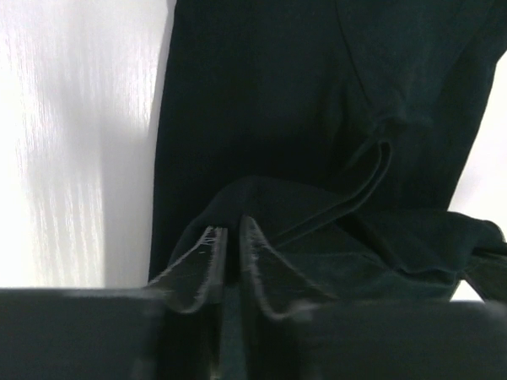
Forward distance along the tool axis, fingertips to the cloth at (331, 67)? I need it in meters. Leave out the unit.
0.087
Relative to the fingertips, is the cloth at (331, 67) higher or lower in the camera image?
higher
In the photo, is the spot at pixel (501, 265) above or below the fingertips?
below
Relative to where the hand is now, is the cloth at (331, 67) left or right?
right
